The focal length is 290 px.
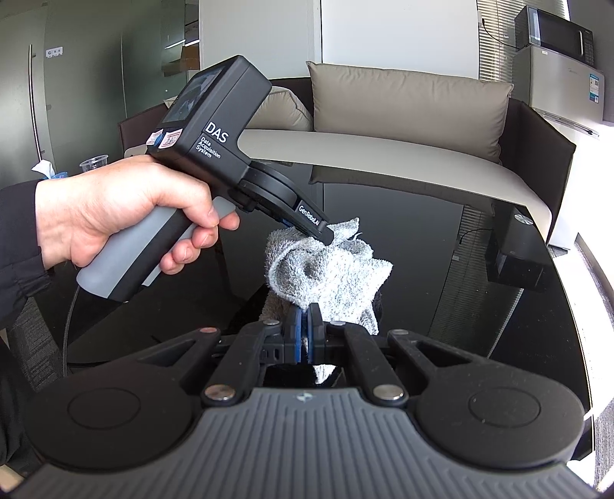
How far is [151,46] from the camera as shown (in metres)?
2.489

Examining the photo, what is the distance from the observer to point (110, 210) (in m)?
0.147

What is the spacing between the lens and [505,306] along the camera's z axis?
225 millimetres

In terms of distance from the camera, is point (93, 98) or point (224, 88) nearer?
point (224, 88)

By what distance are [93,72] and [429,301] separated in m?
3.424

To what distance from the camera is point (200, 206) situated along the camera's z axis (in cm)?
17.9

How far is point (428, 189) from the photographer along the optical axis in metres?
0.500

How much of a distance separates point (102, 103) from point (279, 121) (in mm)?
2401

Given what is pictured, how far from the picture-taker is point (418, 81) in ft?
3.367

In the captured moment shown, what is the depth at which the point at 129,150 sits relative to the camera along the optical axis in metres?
1.412

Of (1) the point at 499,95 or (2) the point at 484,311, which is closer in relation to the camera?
(2) the point at 484,311

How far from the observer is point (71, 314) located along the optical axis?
228mm

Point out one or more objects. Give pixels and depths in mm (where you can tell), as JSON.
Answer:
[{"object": "towel", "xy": [329, 276], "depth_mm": 178}, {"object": "black box", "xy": [514, 264], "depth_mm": 283}, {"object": "plastic cup", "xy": [94, 163]}]

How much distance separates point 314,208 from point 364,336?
0.123 meters

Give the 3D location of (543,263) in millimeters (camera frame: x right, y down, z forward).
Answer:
(315, 27, 279)

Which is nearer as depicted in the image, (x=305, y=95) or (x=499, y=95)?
(x=499, y=95)

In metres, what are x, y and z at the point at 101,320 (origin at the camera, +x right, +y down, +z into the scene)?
(-0.202, 0.077, 0.225)

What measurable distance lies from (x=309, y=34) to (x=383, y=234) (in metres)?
1.635
